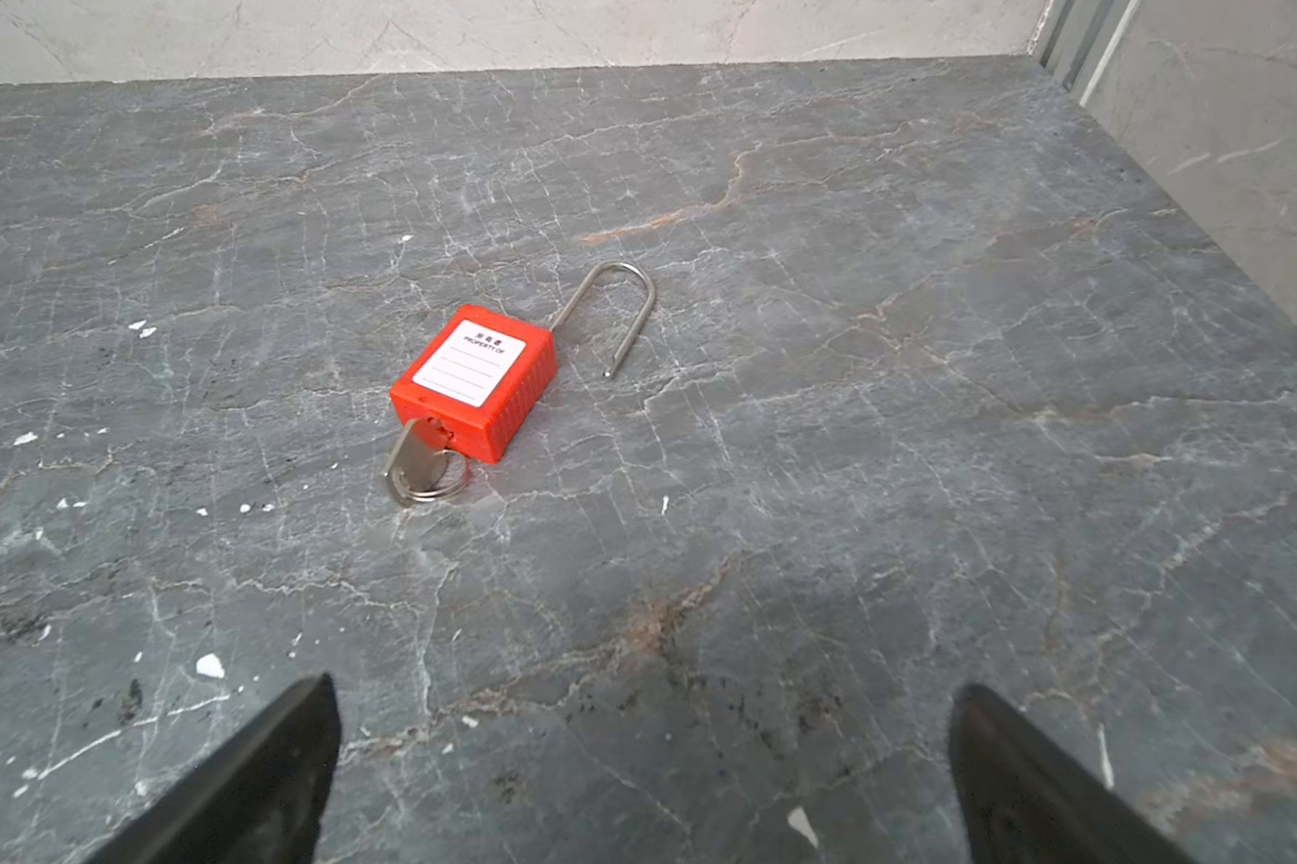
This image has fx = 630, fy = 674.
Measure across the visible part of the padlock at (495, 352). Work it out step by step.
Physical span: about 4.5 cm
Opposite edges: (462, 307), (534, 404)
Apparent span = sqrt((534 - 462)^2 + (404 - 307)^2) = 121 px
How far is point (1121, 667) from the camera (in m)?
0.172
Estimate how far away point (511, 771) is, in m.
0.158
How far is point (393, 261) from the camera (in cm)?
28.3
